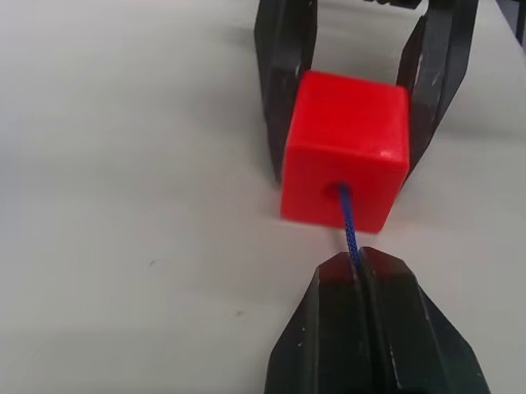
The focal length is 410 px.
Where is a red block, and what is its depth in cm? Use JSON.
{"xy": [346, 150], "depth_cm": 9.3}
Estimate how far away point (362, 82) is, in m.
0.10
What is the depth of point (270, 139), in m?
0.11
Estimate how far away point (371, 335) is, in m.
0.07
